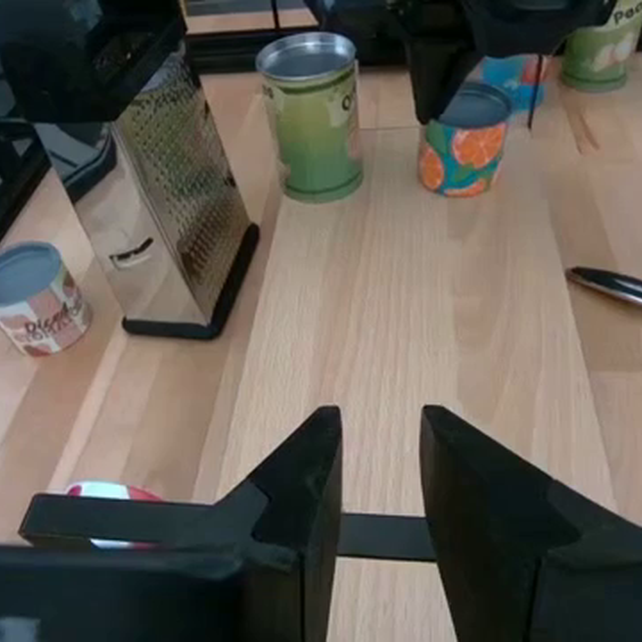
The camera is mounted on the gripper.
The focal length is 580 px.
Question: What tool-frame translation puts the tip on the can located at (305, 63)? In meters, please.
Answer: left 0.024, up 0.090, forward 0.333

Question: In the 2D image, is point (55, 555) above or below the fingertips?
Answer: below

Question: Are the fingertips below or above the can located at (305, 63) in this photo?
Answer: below

